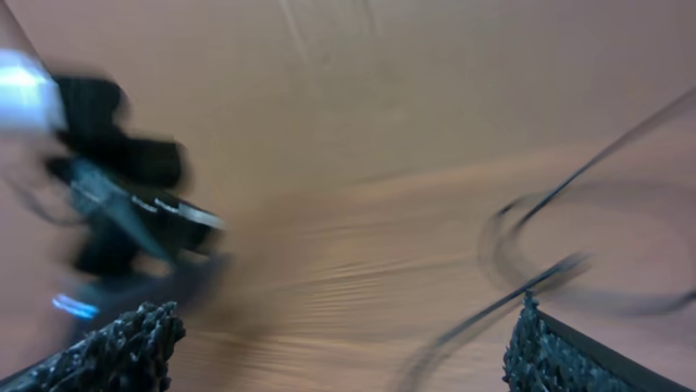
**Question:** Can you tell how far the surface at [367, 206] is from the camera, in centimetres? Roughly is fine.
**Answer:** ~59 cm

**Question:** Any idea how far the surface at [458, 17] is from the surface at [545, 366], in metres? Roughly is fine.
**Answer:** ~0.54 m

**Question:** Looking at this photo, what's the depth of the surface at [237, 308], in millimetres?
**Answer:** ~453 mm

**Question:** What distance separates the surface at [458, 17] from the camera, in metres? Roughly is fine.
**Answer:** ~0.52 m

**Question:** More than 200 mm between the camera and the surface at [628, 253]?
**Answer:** Yes

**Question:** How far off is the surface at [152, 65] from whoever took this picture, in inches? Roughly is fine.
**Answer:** ~29 in

